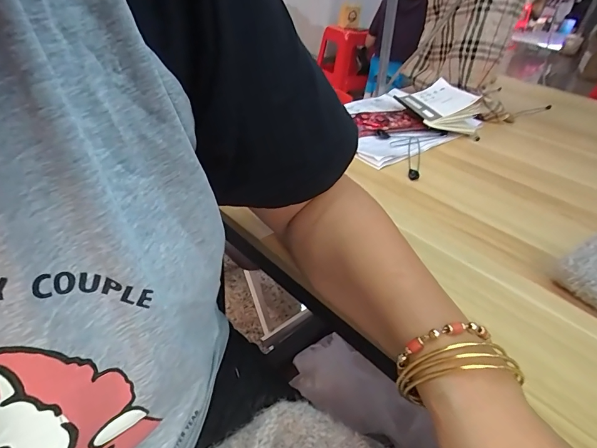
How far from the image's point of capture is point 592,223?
0.443m

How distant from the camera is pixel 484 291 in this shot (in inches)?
13.32

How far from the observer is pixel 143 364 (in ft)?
0.602

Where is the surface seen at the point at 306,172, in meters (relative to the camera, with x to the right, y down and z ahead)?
(0.006, -0.036, 0.254)

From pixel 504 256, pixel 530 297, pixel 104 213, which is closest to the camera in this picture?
pixel 104 213

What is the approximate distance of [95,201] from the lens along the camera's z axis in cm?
14.4

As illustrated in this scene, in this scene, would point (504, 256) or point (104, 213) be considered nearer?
point (104, 213)

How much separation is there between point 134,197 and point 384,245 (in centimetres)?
16.3

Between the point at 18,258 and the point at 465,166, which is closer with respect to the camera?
the point at 18,258

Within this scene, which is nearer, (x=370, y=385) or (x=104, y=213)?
(x=104, y=213)

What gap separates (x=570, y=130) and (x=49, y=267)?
85.2cm

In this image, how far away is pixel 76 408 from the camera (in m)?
0.165

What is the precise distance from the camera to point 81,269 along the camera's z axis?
0.155 metres

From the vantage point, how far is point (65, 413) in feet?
0.528

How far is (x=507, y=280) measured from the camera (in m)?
0.347

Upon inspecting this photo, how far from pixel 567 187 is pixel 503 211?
0.142m

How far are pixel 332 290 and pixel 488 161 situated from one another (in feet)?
1.318

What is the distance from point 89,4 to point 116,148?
0.055m

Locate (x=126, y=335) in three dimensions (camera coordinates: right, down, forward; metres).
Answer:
(-0.082, 0.053, 0.174)

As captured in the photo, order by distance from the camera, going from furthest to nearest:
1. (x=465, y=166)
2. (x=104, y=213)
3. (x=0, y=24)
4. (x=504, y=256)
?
(x=465, y=166) > (x=504, y=256) > (x=104, y=213) > (x=0, y=24)

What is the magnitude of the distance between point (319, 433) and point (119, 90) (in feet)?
0.870

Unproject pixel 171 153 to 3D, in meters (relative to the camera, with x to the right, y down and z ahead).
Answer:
(-0.061, -0.034, 0.174)

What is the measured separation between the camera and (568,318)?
316mm
